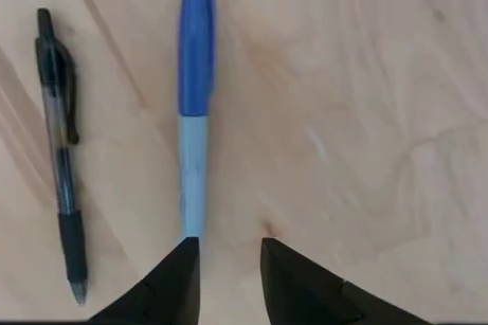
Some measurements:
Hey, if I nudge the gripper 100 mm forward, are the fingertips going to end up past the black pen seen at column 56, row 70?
yes
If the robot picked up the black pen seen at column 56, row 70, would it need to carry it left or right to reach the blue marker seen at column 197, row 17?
right
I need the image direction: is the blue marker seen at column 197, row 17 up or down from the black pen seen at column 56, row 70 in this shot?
up
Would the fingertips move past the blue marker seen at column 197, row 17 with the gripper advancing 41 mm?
no
